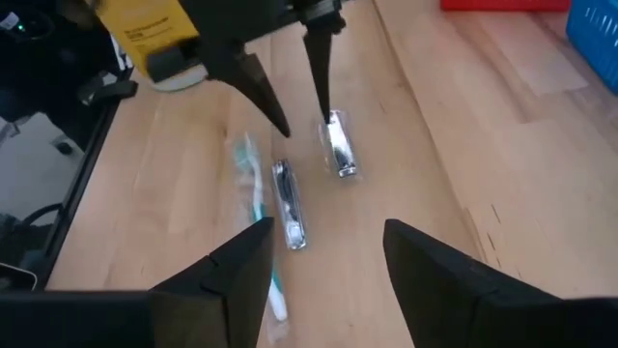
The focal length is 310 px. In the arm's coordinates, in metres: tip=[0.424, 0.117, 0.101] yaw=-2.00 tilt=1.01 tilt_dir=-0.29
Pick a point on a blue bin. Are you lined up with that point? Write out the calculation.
Blue bin: at (593, 15)
Spot straight below the gripper: (362, 307)
Error right in the picture ≈ 0.205 m
Error up in the picture ≈ 0.197 m
Picture right, in the arm's axes = (cos(yaw), sin(yaw)) = (cos(-2.00), sin(-2.00)) = (-0.416, -0.909)
Picture up, in the arm's axes = (-sin(yaw), cos(yaw)) = (0.909, -0.416)
Move = error right × picture right + error up × picture up = 0.205 × (-0.416, -0.909) + 0.197 × (0.909, -0.416) = (0.094, -0.268) m
Goal = tip + move = (0.424, 0.117) + (0.094, -0.268) = (0.518, -0.151) m
Length of the move = √(0.094² + (-0.268)²) = 0.284 m
Lined up (within 0.02 m)? 0.284 ≥ 0.02, so no
